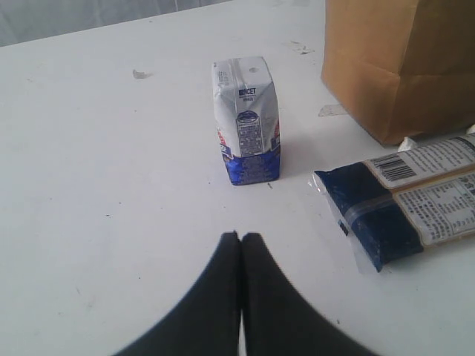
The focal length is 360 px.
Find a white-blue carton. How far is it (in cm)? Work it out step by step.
Position in the image: (247, 122)
Edge pixels: (241, 58), (253, 183)
Apparent span = √((253 - 241)² + (183 - 58)²) = 126 px
True span ≈ 10.8 cm
Distance = focal length × true span / apparent span = 360 × 10.8 / 126 = 30.9 cm
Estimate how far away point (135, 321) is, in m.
0.25
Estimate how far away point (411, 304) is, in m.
0.24
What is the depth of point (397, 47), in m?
0.29
